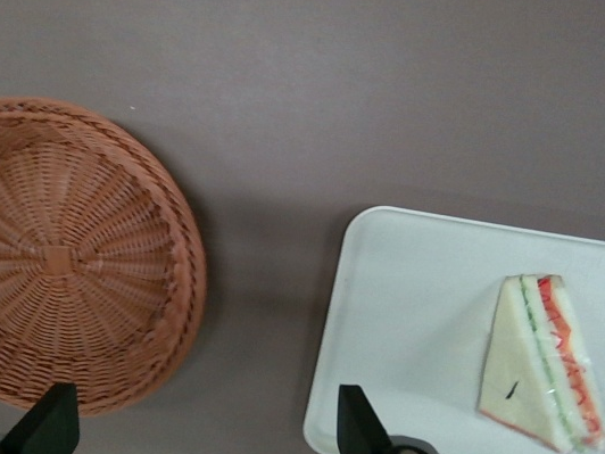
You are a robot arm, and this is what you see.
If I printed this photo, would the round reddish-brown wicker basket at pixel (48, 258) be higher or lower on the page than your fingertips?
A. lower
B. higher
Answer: B
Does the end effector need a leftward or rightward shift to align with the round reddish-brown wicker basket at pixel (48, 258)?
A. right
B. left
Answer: B
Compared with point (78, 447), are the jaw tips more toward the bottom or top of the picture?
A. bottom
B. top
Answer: B
